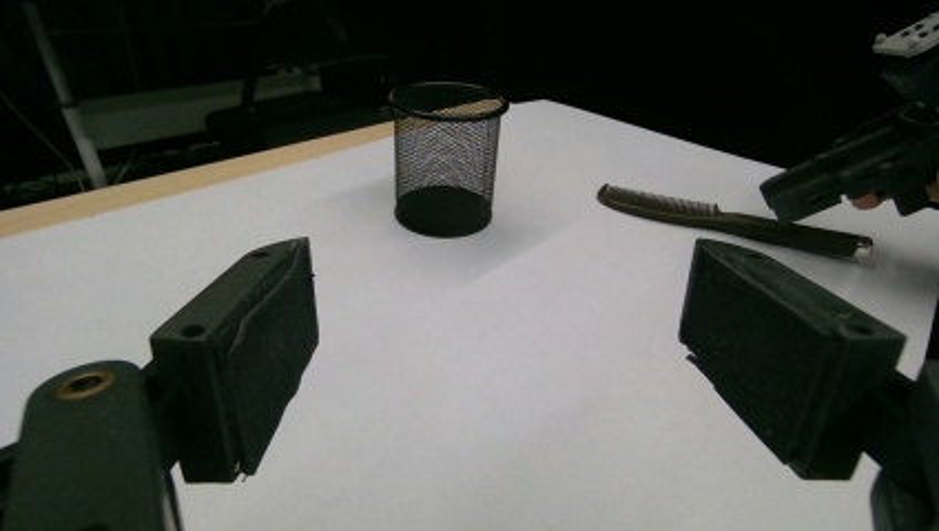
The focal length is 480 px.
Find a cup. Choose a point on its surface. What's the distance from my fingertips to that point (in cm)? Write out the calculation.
Where the fingertips would meet: pixel (511, 273), depth ≈ 11.2 cm
Cup: pixel (455, 173), depth ≈ 35.5 cm
Ahead = object depth − fingertip depth = 35.5 − 11.2 = 24.3 cm
Right of the fingertips ≈ -2.0 cm
Down from the fingertips ≈ -7.0 cm
Straight-line distance = √(ahead² + right² + down²) = √(24.3² + (-2.0)² + (-7.0)²) = 25.4 cm
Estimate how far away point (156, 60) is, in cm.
152.5
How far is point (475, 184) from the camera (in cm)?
36.7
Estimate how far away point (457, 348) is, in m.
0.282
